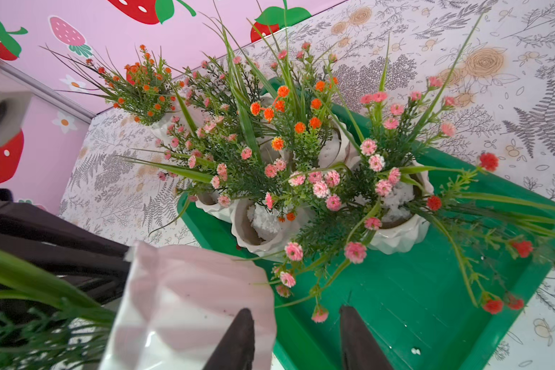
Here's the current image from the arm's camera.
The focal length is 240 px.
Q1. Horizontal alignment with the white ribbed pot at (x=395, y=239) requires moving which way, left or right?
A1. Right, judging by the image.

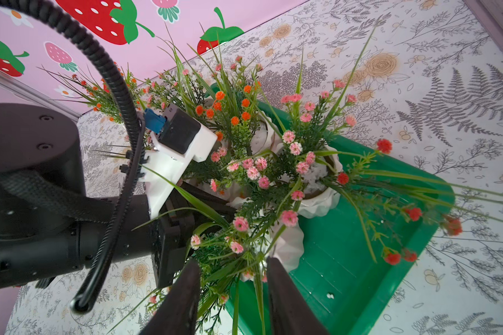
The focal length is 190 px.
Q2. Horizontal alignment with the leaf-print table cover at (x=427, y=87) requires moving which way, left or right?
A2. Right, judging by the image.

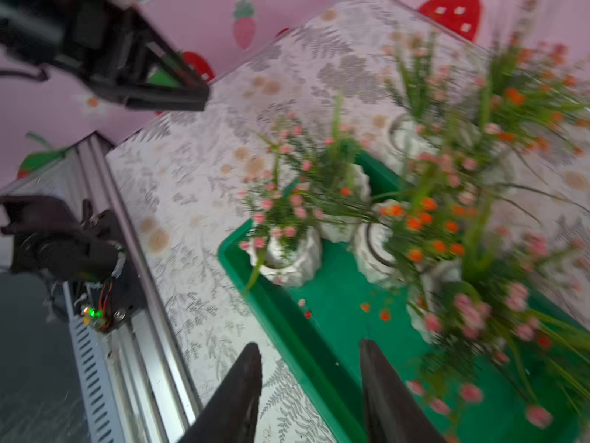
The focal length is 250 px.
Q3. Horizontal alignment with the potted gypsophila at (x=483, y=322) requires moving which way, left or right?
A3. Right, judging by the image.

